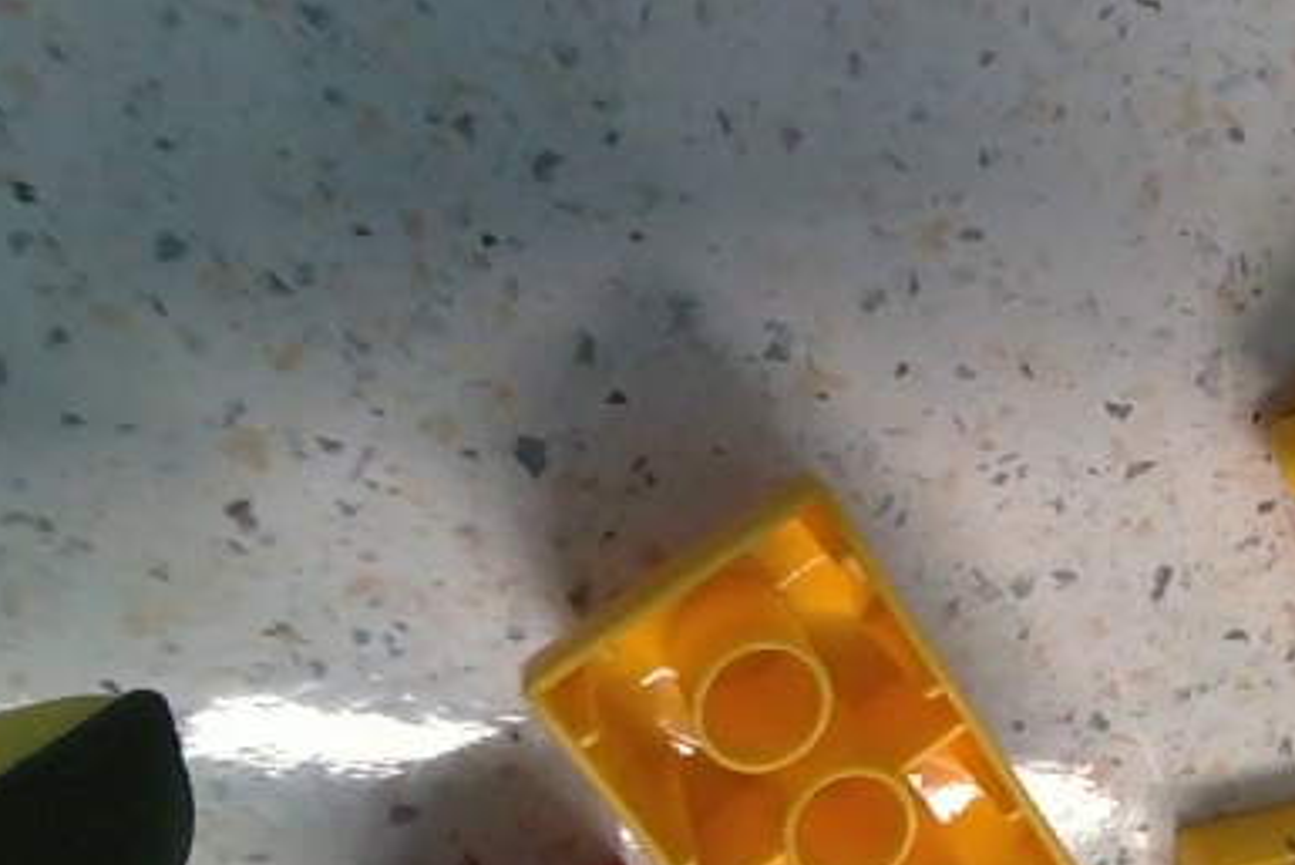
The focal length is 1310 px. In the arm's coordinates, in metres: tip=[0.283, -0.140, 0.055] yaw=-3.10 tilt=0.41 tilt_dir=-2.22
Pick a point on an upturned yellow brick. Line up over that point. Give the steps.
Upturned yellow brick: at (822, 789)
Going straight down, the gripper lands at: (718, 604)
Offset right in the picture ≈ 0.009 m
Offset up in the picture ≈ -0.019 m
Picture right, in the arm's axes = (cos(yaw), sin(yaw)) = (cos(-3.10), sin(-3.10)) = (-0.999, -0.042)
Picture up, in the arm's axes = (-sin(yaw), cos(yaw)) = (0.042, -0.999)
Move = offset right · picture right + offset up · picture up = 0.009 · (-0.999, -0.042) + (-0.019) · (0.042, -0.999) = (-0.010, 0.019) m
Target = tip + move = (0.283, -0.140) + (-0.010, 0.019) = (0.273, -0.121) m
Length of the move = √((-0.010)² + 0.019²) = 0.021 m
Already lined up (within 0.02 m)? 0.021 ≥ 0.02, so no
